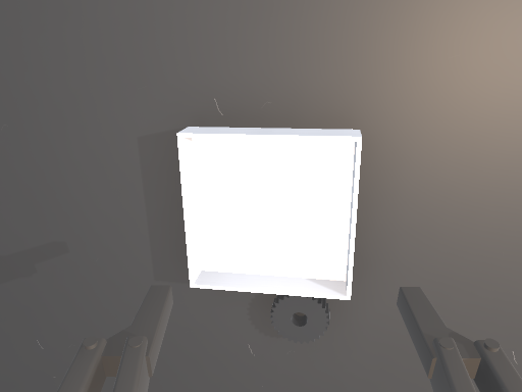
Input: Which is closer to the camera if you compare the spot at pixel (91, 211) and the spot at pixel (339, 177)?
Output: the spot at pixel (339, 177)
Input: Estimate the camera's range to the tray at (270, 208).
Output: 0.325 metres
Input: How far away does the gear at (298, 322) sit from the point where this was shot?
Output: 0.349 metres
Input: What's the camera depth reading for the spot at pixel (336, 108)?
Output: 0.294 metres
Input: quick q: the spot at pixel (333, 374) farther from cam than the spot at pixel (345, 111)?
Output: yes
